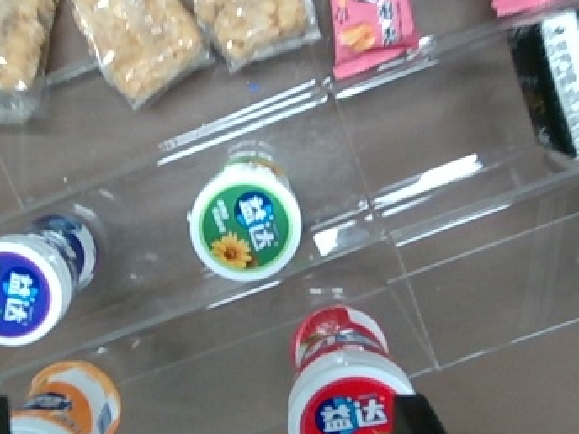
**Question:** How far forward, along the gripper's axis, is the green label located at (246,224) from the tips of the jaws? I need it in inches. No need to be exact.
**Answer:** Roughly 7 inches

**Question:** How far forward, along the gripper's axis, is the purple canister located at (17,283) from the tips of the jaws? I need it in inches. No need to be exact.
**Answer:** Roughly 7 inches

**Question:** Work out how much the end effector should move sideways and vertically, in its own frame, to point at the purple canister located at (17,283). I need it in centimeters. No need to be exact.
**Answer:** 11 centimeters to the left and 2 centimeters down

